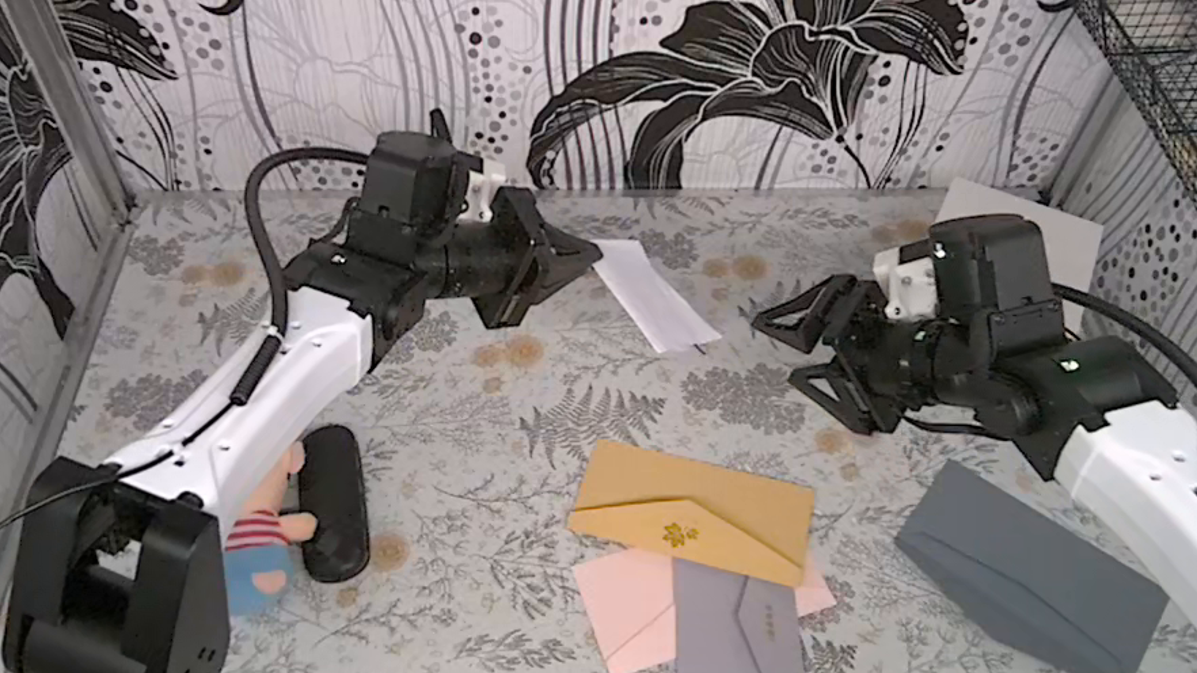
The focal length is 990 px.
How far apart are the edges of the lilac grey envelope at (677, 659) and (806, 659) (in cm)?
11.3
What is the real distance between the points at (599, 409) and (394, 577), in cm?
26.9
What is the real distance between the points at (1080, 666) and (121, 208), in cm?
115.4
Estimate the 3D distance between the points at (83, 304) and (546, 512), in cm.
63.4
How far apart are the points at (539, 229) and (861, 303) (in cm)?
23.6
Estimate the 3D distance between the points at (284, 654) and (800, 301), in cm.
54.3
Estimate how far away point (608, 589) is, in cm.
91.6
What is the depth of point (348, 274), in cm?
63.7
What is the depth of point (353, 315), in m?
0.607
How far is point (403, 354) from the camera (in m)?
1.085
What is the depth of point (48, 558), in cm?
47.4
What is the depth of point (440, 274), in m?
0.716
